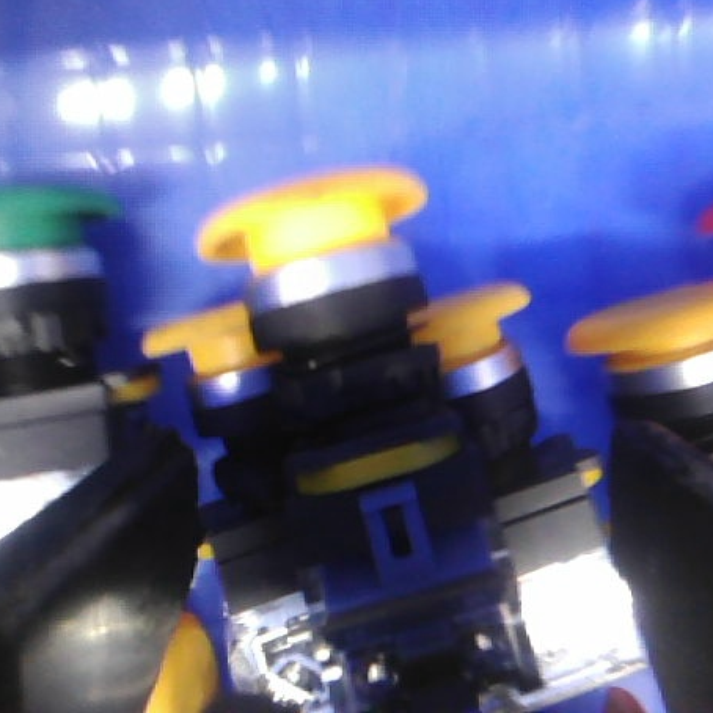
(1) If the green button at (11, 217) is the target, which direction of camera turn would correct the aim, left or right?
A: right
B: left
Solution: B: left
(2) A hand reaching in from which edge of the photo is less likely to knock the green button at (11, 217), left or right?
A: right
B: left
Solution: A: right
